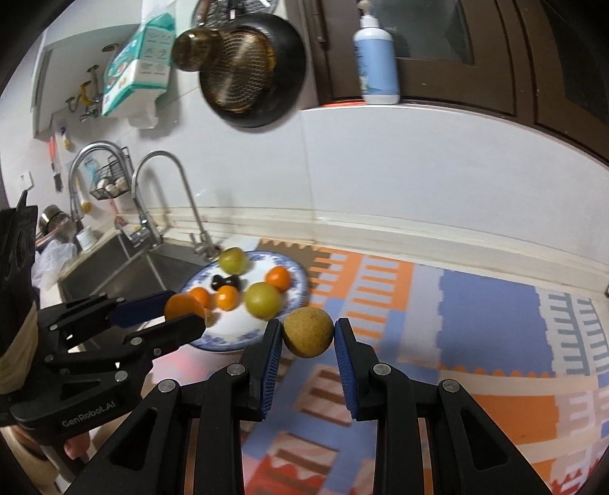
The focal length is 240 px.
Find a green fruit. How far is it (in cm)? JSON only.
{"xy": [263, 299], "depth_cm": 28.7}
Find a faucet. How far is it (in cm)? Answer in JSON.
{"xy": [206, 246], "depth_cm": 47.4}
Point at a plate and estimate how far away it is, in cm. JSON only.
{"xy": [233, 330], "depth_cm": 29.4}
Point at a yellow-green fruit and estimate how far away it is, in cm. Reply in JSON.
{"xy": [307, 327], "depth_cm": 11.4}
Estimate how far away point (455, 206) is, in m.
0.314
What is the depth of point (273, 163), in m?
0.408
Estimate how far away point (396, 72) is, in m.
0.249
